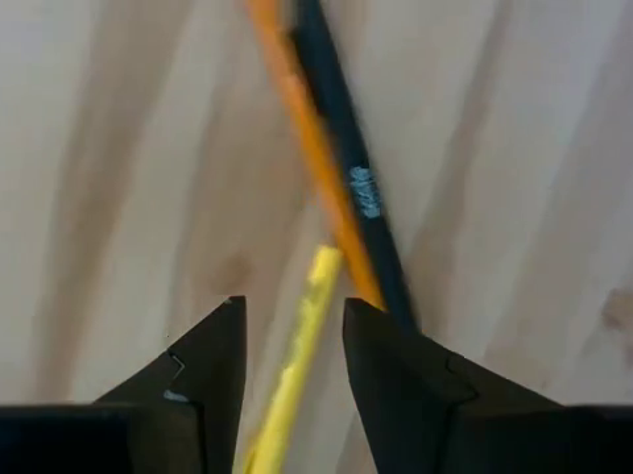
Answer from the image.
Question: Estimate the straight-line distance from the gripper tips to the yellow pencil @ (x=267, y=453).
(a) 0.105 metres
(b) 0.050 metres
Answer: a

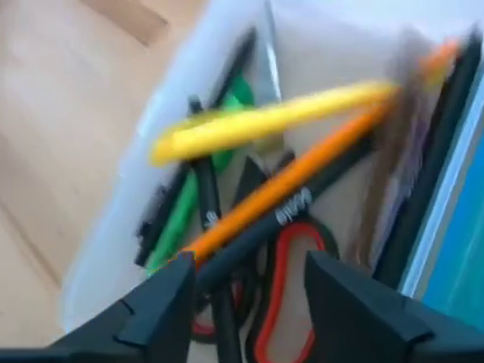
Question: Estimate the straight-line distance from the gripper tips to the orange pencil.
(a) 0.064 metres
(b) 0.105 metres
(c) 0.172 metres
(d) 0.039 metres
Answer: a

